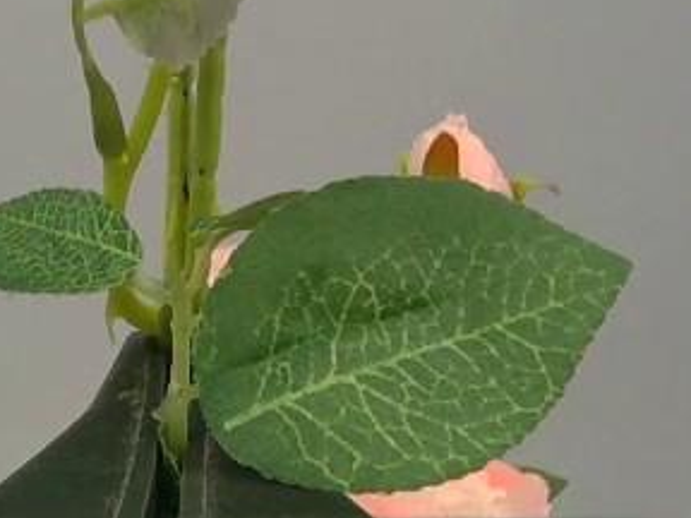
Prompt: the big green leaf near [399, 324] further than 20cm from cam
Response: no

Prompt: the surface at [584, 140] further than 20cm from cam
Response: yes

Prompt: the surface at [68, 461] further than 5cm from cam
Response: yes

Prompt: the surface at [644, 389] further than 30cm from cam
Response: yes

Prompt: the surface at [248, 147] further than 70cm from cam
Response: no

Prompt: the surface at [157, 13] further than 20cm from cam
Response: no

